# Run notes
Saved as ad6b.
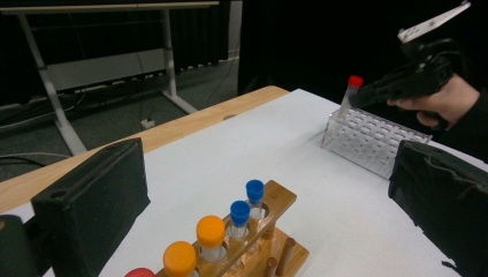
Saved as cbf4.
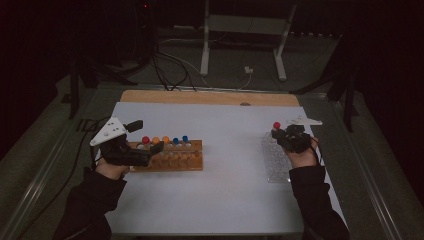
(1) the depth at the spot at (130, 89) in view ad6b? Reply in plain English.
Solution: 2.02m from the camera.
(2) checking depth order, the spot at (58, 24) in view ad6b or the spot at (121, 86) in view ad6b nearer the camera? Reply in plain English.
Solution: The spot at (58, 24) in view ad6b.
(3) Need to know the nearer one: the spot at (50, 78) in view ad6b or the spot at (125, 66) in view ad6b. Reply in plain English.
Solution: I'd say the spot at (50, 78) in view ad6b.
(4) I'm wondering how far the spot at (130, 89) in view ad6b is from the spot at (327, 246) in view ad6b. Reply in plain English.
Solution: The distance is about 2.06m.
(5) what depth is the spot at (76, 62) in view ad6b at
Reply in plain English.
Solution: 1.44m, roughly.
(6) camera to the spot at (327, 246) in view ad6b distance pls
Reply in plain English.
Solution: That's 0.31m.
